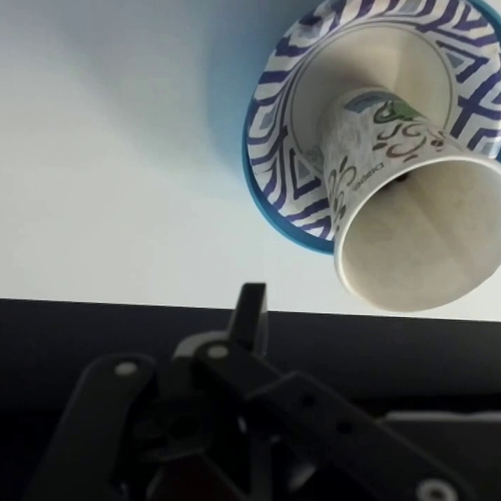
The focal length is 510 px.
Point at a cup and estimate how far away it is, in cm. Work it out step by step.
Location: (424, 199)
Endpoints: (411, 107), (438, 306)
Apparent span = sqrt((438 - 411)^2 + (306 - 107)^2) = 201 px
Real span ≈ 10.0 cm
Distance from the camera = focal length * real span / apparent span = 510 * 10.0 / 201 = 25.4 cm
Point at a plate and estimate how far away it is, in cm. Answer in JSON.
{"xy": [431, 49], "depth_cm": 28.6}
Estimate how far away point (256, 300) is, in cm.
14.4
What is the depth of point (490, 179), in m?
0.231
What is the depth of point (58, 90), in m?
0.300
